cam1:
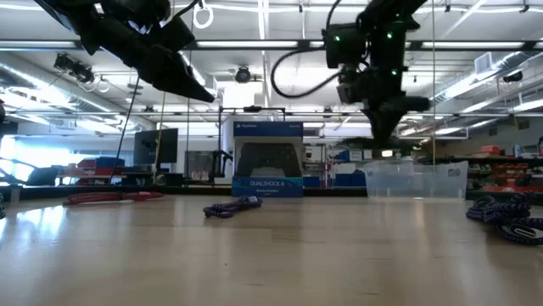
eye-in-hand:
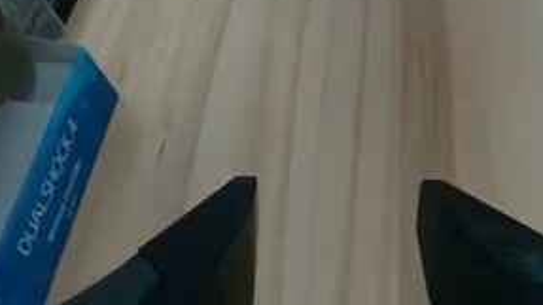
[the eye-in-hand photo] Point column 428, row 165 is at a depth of 12.1in.
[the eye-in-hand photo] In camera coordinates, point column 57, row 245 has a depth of 13.2in.
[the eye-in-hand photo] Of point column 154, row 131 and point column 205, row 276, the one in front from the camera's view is point column 205, row 276.
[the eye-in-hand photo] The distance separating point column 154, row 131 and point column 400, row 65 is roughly 5.9in.
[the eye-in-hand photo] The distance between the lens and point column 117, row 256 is 13.0in.
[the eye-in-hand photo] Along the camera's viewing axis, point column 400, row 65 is 13.7in out.
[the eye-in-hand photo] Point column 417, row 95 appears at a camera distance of 13.1in.
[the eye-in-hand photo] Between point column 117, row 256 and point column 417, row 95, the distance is 7.1in.
